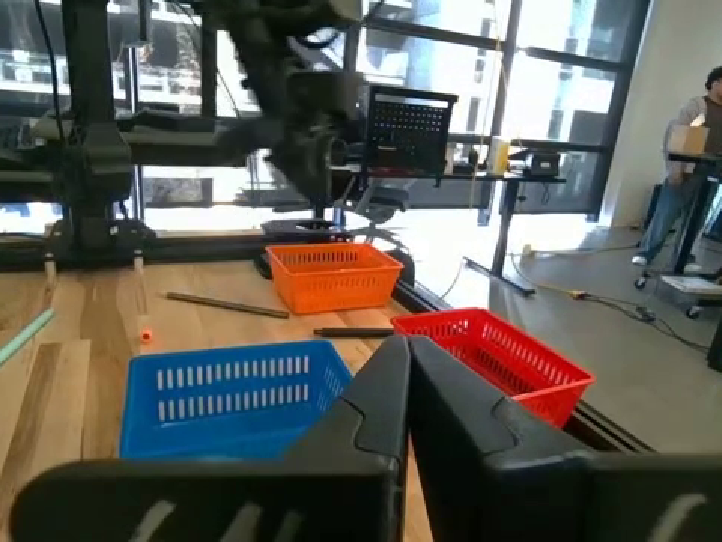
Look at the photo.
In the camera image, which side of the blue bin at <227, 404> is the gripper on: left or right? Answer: right
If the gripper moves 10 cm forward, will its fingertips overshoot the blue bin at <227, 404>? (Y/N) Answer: N.
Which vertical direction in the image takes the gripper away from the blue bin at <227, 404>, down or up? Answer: up
